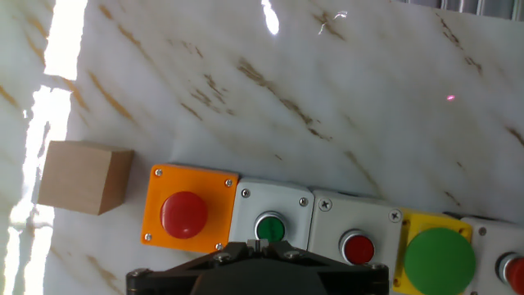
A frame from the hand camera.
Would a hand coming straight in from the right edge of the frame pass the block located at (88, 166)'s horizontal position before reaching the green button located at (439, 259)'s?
No.
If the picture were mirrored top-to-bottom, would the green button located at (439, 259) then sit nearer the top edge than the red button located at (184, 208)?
Yes.
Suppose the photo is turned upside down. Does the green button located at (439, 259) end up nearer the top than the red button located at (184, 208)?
Yes.
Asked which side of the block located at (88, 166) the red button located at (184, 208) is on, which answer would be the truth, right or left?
Right.
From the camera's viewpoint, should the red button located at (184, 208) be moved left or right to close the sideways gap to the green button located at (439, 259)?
Right.
